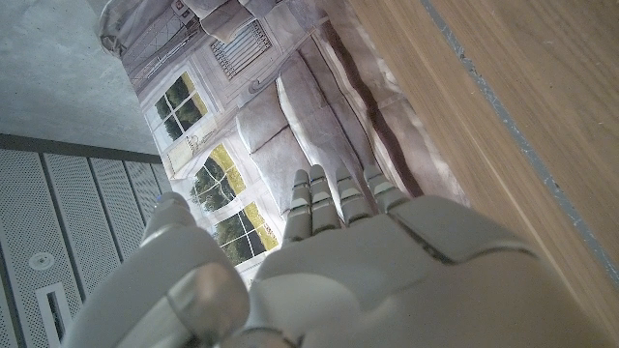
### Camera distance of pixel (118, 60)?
101.1 cm

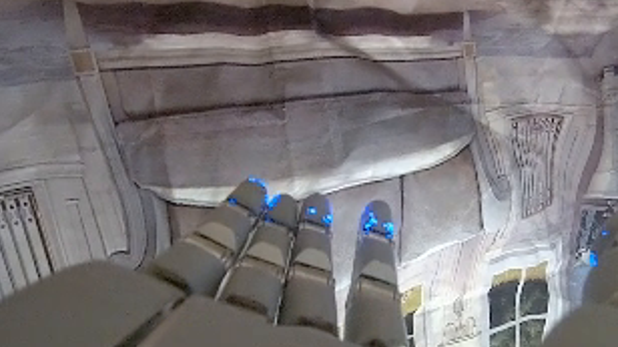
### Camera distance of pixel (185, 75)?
56.1 cm

